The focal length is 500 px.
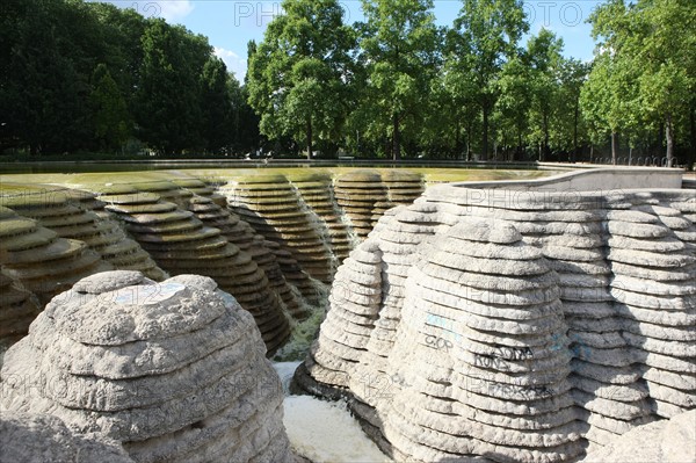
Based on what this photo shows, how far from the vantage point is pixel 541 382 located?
10742 millimetres

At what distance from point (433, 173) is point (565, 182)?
39.7 feet

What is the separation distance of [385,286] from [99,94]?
36.4 meters

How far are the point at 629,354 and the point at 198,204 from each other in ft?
55.0

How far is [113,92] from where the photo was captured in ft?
136

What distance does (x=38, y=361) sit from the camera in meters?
7.05

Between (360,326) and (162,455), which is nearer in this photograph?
(162,455)

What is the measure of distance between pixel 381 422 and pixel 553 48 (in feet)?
142

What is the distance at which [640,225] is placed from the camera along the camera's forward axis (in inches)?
469

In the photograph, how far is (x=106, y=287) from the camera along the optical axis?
799cm

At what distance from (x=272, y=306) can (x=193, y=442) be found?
1277 cm

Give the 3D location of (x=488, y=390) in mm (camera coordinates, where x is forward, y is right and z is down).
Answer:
(10719, 3034, 3421)

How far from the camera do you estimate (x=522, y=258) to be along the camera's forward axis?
11133 millimetres

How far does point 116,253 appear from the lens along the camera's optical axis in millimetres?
16516

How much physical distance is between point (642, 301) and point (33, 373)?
39.1 ft

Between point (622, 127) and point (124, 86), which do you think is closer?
point (622, 127)

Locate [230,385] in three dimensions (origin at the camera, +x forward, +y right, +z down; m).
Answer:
(7.32, -1.73, 2.27)

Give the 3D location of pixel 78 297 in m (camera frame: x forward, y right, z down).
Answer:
(7.62, -4.13, 1.01)

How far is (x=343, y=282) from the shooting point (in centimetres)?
1473

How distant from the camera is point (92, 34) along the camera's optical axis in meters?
46.4

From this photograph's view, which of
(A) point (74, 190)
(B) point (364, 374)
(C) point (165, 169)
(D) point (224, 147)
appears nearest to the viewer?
(B) point (364, 374)

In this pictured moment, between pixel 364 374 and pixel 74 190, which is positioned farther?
pixel 74 190

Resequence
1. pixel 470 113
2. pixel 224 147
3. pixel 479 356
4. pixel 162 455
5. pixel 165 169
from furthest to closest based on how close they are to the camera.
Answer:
1. pixel 224 147
2. pixel 470 113
3. pixel 165 169
4. pixel 479 356
5. pixel 162 455
